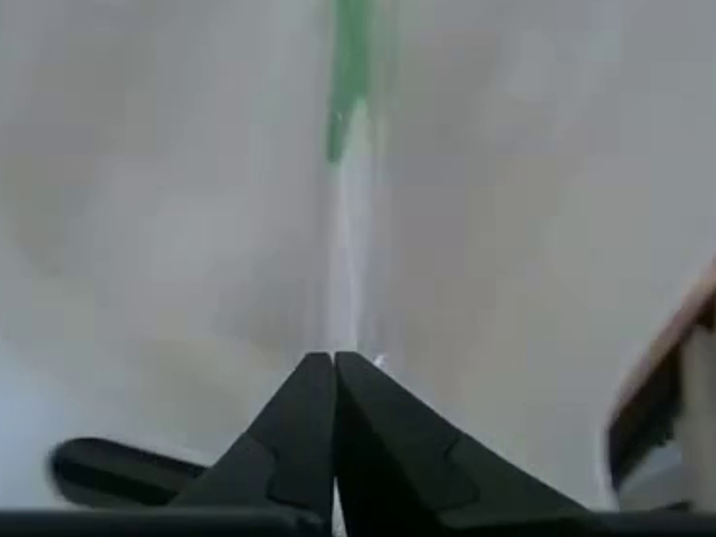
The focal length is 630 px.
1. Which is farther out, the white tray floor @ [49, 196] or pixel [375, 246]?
pixel [375, 246]
